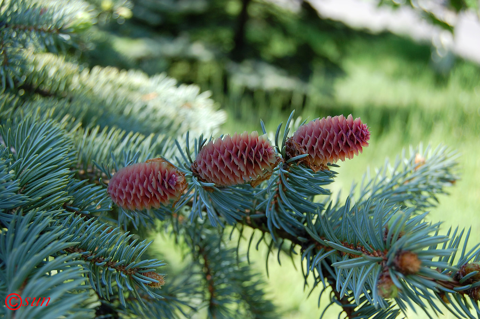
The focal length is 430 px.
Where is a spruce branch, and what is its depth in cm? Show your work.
Location: (113, 259)
Opposite edges: (65, 219), (161, 297)
Apparent size = √((161 − 65)² + (297 − 219)²) = 124 px
Physical size ≈ 6.2 cm
Distance from the camera = focal length × physical size / apparent size = 430 × 6.2 / 124 = 21.5 cm
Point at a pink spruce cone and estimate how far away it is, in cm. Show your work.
Location: (236, 159)
Opposite edges: (191, 166), (275, 155)
Apparent size = √((275 − 191)² + (166 − 155)²) = 85 px
Physical size ≈ 4.2 cm
Distance from the camera = focal length × physical size / apparent size = 430 × 4.2 / 85 = 21.2 cm
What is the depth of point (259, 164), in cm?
20.9
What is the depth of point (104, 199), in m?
0.243
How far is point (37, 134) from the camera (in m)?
0.248
